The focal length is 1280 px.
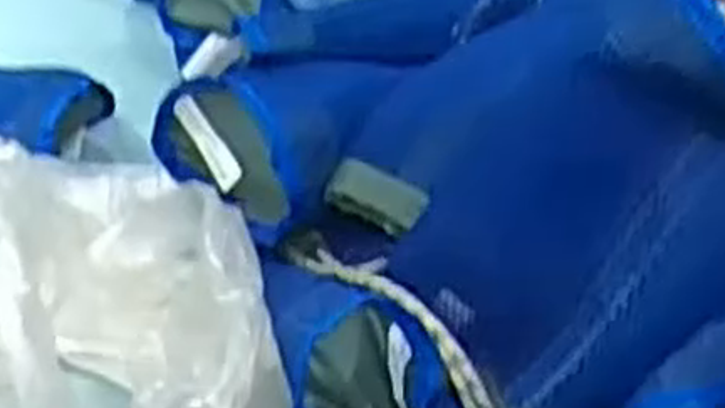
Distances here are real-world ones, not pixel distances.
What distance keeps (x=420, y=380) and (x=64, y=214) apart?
175mm

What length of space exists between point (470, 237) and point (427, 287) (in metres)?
0.031

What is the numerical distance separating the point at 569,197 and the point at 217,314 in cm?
15.9

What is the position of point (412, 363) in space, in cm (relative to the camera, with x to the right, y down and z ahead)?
(2.1, 6.9, 55.1)

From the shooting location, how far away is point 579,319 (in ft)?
1.787

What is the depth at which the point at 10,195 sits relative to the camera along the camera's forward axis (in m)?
0.514

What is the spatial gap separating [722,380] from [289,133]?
22.0 centimetres

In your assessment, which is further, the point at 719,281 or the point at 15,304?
the point at 719,281

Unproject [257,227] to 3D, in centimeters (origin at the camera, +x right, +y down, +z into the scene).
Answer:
(-5.3, 1.2, 64.1)

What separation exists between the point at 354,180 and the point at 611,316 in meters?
0.134

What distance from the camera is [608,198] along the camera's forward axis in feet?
1.784

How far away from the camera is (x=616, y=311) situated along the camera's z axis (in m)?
0.534

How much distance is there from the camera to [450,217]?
59.4cm

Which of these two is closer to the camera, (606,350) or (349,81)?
(606,350)

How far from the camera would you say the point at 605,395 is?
0.533 m

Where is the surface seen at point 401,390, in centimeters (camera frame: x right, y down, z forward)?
(1.7, 7.9, 54.1)

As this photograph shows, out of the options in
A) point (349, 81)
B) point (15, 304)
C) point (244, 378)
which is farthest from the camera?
point (349, 81)

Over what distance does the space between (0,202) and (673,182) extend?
0.273m

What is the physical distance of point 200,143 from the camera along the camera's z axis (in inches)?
24.68

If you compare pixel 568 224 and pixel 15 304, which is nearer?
pixel 15 304

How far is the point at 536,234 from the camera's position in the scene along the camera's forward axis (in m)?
0.565

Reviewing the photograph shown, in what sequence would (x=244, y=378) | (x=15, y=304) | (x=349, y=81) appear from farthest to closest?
(x=349, y=81) > (x=244, y=378) > (x=15, y=304)

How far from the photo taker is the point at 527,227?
0.568 metres
